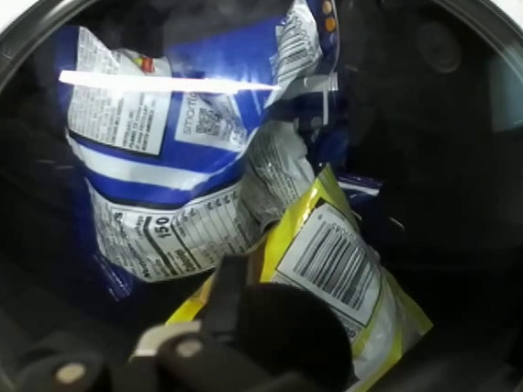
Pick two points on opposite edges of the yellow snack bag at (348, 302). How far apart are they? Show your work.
Actual span ≈ 8.2 cm
Opposite edges: (285, 211), (392, 366)
Span in the image = √((392 − 285)² + (366 − 211)²) = 188 px
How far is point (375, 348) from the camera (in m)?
0.279
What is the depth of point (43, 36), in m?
0.253
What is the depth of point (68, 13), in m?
0.251
